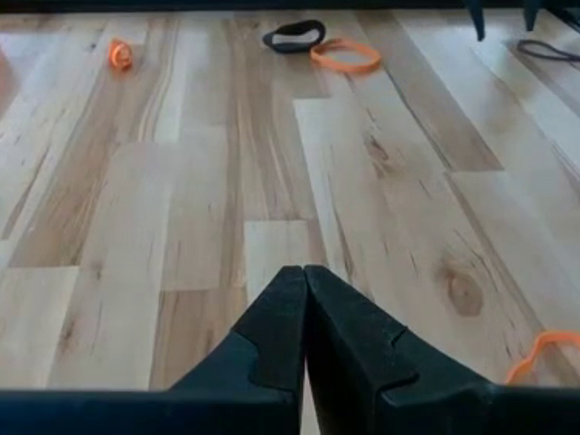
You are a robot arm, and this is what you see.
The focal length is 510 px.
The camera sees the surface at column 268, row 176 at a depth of 326 mm.
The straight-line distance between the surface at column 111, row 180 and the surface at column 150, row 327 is 120 mm.
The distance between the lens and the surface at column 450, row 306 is 254 mm.
